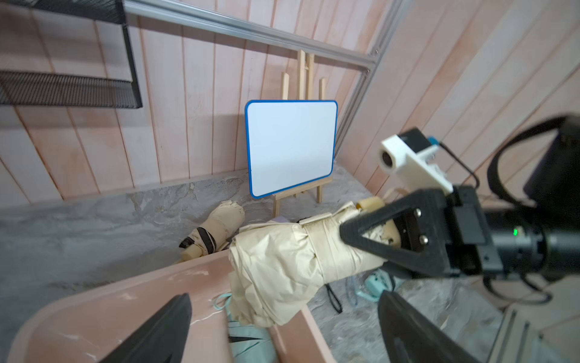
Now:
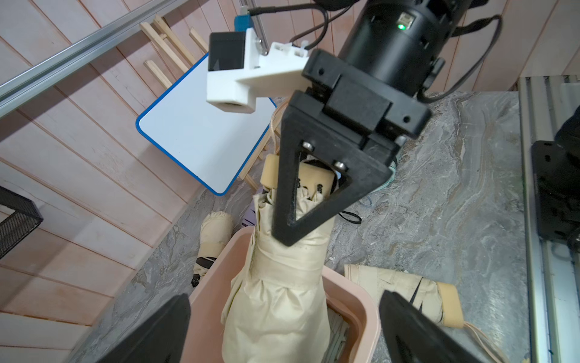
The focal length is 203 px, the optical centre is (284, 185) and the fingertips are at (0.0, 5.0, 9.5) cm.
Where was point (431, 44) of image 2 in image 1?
[521, 259]
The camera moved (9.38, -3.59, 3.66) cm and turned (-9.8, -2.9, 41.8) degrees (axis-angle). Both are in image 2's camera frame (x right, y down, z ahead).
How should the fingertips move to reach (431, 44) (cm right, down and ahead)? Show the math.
Match in image 1: (521, 259)
Lens distortion: small
Corrected for the turn = (521, 259) rotated by (9.8, 2.9, -41.8) degrees = (529, 35)
Parallax in x = 529 − 431 = 98 px
Pixels from centre = 529 − 284 = 245 px
Depth = (focal length × move right − pixels from centre × move ahead) / parallax = (203 × 9.38 − 245 × 3.66) / 98 = (1904.14 − 896.7) / 98 = 1007.44 / 98 = 10.3 cm
Right of the camera ≈ 7.5 cm
Down from the camera ≈ -6.8 cm
Offset = (right, down, depth) − fingertips = (7.5, -6.8, 10.3) − (0.0, 5.0, 9.5) = (7.5, -11.8, 0.8) cm
Would the fingertips close on that exact spot? no
